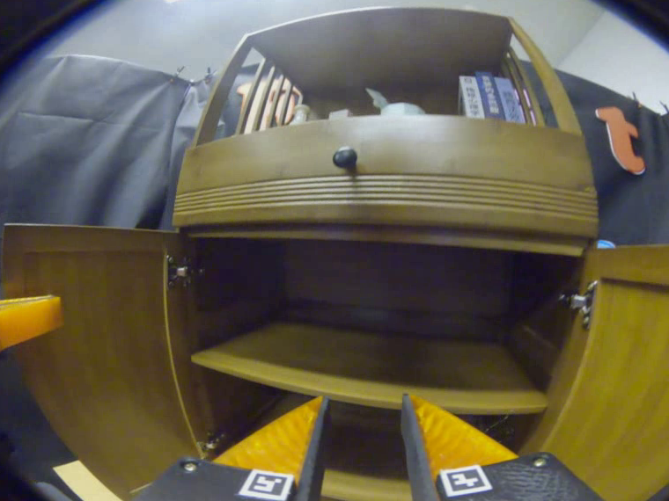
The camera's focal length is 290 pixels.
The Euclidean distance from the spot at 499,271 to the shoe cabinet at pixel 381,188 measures 332 mm.
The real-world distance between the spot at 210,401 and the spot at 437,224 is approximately 428 mm.
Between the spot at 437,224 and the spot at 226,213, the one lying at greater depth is the spot at 226,213.
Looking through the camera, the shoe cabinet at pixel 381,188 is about 230 mm away.
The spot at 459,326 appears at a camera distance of 439 mm.
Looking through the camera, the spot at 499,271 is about 431 mm away.
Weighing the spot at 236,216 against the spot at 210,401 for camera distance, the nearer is the spot at 236,216.
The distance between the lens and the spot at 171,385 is 300 mm.
